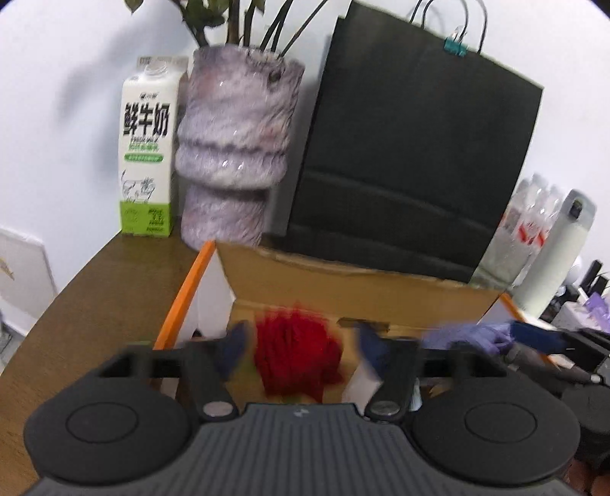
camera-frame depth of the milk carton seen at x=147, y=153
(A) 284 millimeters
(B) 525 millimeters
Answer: (A)
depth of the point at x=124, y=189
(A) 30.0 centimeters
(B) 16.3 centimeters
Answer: (A)
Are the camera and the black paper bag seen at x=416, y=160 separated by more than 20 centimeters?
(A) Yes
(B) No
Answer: (A)
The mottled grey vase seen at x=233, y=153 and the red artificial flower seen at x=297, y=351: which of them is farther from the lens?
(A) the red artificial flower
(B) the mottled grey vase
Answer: (B)
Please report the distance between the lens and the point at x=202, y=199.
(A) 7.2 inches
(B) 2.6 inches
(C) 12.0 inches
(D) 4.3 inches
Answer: (C)
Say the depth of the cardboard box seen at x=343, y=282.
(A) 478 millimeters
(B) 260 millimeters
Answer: (B)
